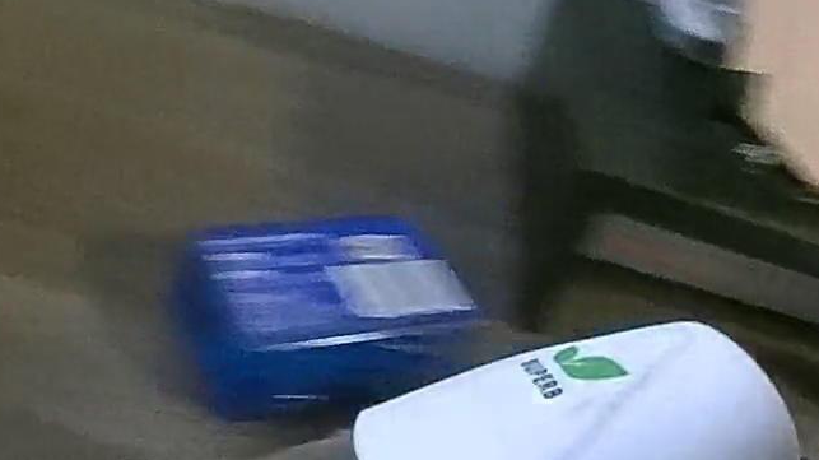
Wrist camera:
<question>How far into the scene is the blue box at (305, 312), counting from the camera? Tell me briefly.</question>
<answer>0.287 m or so.</answer>
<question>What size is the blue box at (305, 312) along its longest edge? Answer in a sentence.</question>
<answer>It's 0.095 m long.</answer>
